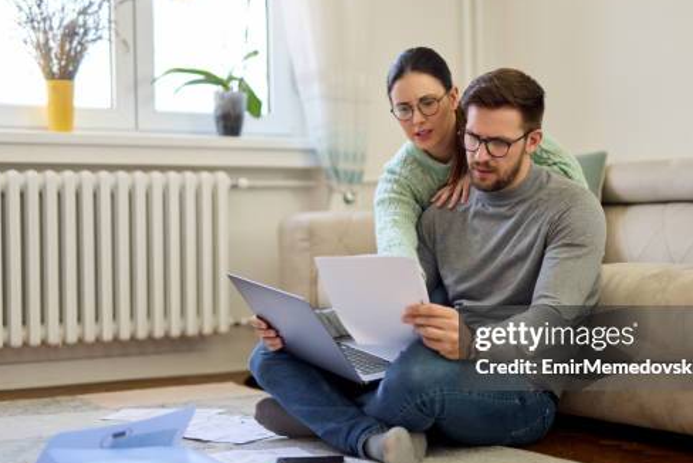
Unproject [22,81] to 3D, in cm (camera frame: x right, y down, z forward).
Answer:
(-103, -48, 364)

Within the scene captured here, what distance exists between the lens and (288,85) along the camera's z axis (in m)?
4.06

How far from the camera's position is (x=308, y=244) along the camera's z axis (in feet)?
11.0

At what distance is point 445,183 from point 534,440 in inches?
22.7

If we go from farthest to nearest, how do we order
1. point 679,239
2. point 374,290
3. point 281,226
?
point 281,226, point 679,239, point 374,290

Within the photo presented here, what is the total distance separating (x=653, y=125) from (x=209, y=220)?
1453 mm

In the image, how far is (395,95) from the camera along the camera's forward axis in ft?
7.64

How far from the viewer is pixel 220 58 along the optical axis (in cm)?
395

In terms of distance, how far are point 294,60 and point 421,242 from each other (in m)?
1.60

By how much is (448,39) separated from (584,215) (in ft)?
7.47

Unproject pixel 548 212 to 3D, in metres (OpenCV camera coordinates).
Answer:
(0.38, -0.04, 2.13)

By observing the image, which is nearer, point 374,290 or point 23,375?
point 374,290

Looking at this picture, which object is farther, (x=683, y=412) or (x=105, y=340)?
(x=105, y=340)

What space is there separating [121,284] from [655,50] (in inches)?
72.1

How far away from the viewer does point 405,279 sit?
187 cm

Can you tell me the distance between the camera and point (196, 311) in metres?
3.70

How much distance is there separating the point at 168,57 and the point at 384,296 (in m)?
2.15

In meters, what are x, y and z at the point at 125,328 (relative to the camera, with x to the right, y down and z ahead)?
(-0.69, 0.30, 3.55)

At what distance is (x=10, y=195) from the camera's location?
133 inches

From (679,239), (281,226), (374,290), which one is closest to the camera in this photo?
(374,290)

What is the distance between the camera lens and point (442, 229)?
236 centimetres

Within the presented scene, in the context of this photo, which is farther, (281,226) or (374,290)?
(281,226)

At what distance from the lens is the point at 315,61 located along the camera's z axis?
12.5 feet
